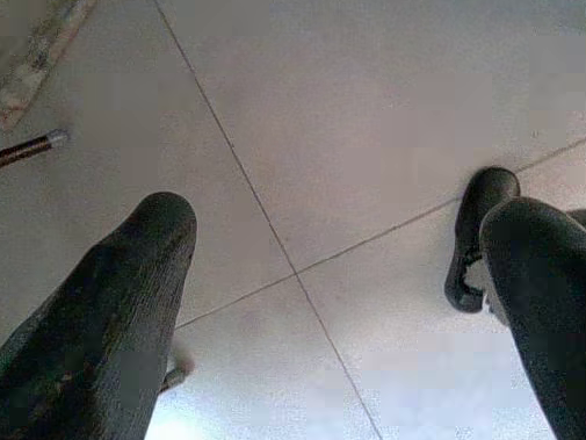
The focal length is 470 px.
range to point (81, 129) (metres): 0.672
point (81, 129) to point (547, 334) dist (metres): 0.699
point (547, 334) range from camera (metres): 0.078
farther from camera (point (44, 324) vs point (344, 154)): point (344, 154)
which farther point (559, 50) vs point (86, 368): point (559, 50)
